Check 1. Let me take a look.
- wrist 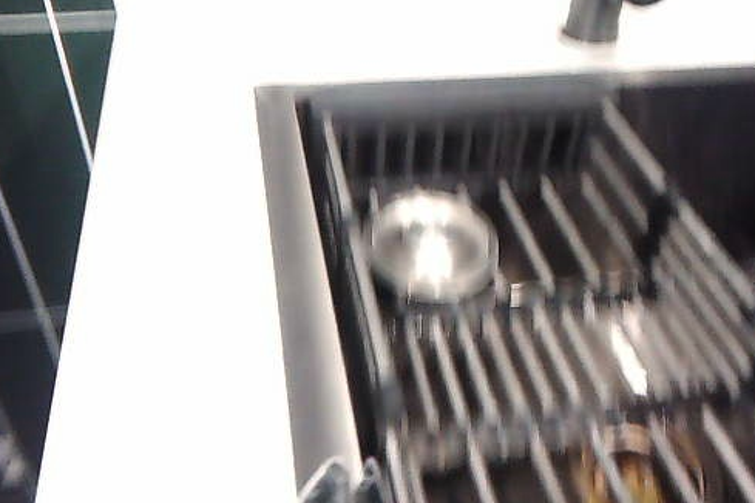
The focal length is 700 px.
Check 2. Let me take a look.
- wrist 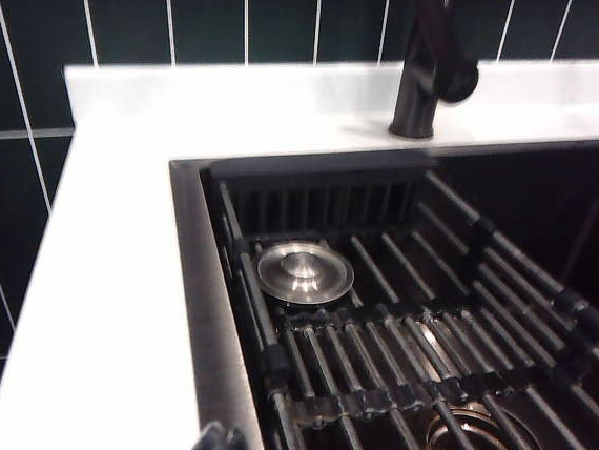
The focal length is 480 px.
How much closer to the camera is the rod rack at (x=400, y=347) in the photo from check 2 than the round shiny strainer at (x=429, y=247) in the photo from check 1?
8.9 centimetres

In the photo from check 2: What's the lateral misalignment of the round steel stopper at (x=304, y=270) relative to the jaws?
3.3 centimetres right

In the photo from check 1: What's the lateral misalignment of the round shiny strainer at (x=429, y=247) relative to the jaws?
1.2 centimetres right

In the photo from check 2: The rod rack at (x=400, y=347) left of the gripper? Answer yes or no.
no

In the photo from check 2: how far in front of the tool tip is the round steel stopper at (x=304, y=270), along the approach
26.7 centimetres

